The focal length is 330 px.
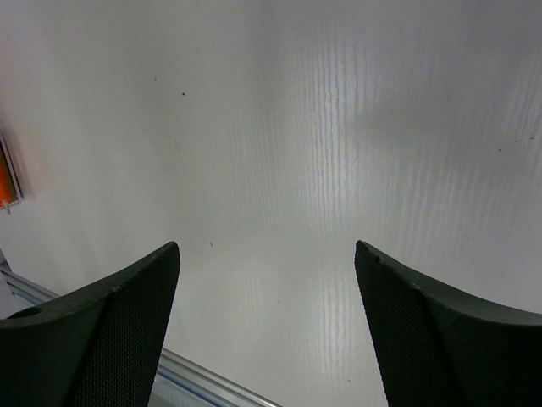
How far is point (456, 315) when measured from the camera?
0.231 feet

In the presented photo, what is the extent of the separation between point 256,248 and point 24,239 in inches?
18.93

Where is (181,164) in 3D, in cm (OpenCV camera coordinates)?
(-7.7, -3.4, 28.9)

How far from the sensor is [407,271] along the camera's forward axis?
4.19 inches

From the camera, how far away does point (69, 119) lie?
13.48 inches

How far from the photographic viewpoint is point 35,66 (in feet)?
1.094

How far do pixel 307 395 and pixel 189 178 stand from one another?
0.833 ft

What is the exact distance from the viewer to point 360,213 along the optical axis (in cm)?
22.4

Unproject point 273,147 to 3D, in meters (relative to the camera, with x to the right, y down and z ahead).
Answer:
(0.003, -0.041, 0.236)

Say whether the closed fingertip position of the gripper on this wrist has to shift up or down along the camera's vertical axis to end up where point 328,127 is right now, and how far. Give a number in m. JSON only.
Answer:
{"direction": "up", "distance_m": 0.069}

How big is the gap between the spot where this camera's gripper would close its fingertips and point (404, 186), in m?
0.105

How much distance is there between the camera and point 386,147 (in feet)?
0.646

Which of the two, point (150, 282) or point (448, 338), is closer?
point (448, 338)

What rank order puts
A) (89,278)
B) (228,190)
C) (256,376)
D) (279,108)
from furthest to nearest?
(89,278), (256,376), (228,190), (279,108)

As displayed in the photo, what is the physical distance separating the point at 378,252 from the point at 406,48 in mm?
112

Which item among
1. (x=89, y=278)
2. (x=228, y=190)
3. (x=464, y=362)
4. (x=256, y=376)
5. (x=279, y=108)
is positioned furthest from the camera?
(x=89, y=278)

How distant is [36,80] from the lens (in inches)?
13.46

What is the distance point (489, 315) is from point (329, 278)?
0.195m

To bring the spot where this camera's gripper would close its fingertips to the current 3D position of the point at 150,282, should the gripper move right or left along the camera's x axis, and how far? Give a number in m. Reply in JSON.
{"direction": "left", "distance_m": 0.039}

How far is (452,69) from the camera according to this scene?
0.165 metres

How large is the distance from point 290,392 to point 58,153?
1.238 feet

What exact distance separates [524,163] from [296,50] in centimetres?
13.8

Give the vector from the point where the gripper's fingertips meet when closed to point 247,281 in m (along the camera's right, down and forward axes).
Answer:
(-0.019, 0.052, 0.163)

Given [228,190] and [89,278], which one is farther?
[89,278]

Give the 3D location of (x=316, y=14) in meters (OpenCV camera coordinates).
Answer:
(0.026, -0.107, 0.185)

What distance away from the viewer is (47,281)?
581mm

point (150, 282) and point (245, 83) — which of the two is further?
point (245, 83)
